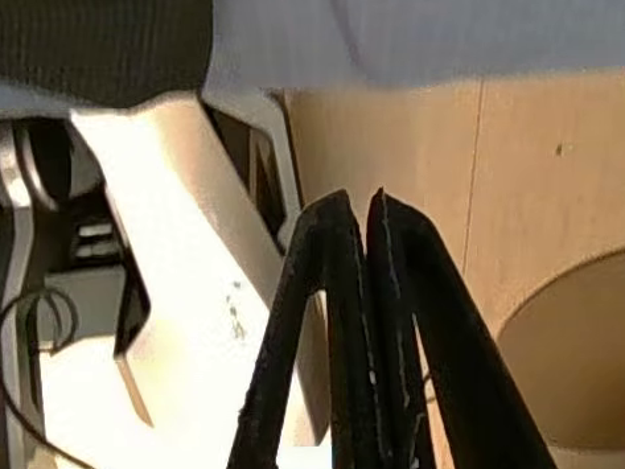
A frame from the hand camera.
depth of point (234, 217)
665 mm

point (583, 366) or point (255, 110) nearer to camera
Point (255, 110)

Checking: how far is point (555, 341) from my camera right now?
1061 mm

